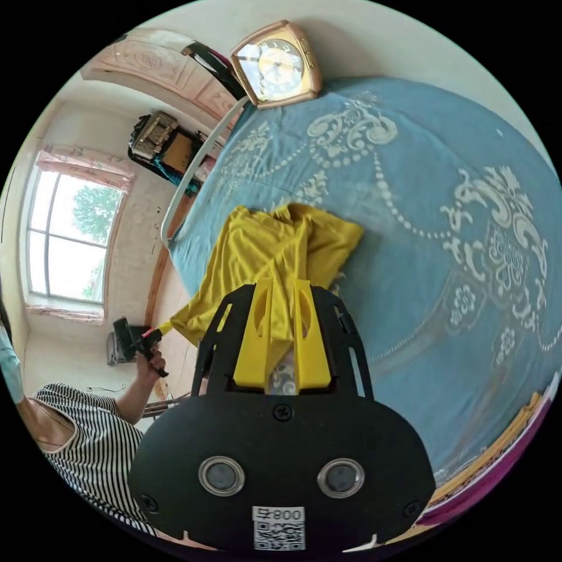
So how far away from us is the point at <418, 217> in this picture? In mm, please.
It's about 193 mm away.
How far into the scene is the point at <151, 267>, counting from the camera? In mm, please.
Roughly 2562 mm.
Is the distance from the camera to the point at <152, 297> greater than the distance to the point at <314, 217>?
Yep
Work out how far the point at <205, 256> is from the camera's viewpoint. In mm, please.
That's 532 mm.
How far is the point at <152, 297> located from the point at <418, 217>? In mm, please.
I get 3868 mm.
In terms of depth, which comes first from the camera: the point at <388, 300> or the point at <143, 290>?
The point at <388, 300> is nearer.
